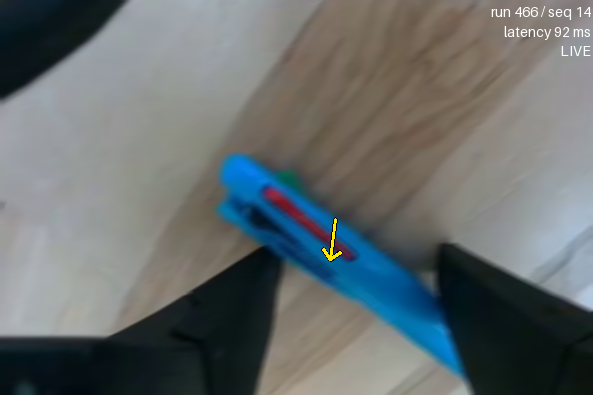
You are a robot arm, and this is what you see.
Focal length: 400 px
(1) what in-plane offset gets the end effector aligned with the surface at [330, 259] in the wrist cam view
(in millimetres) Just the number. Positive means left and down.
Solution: (+8, -8)
